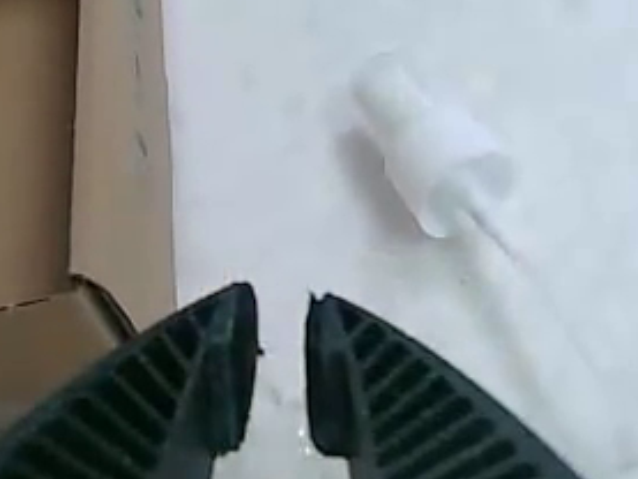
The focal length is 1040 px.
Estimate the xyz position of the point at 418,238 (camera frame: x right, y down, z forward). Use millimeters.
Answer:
(23, 0, 241)

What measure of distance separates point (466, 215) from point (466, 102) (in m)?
0.04

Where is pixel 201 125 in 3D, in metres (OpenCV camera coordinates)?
(-0.031, -0.030, 0.268)

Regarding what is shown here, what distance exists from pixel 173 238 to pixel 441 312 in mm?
67

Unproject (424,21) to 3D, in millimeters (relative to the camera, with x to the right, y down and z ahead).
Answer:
(29, -60, 282)

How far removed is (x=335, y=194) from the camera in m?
0.25

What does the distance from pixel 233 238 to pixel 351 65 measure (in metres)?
0.06

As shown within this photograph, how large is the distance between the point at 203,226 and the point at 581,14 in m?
0.12

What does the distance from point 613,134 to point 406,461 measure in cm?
16.6

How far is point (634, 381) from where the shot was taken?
21.7 centimetres

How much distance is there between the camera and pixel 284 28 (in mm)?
285

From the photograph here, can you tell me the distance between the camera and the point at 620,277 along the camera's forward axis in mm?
230

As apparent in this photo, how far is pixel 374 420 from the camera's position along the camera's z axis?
0.361 feet

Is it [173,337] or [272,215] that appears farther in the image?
[272,215]

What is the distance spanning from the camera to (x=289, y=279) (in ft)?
0.78

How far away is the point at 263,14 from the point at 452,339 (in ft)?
0.38

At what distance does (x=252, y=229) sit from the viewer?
24.6cm

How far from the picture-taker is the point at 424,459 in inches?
4.06

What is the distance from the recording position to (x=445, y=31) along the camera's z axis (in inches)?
11.00
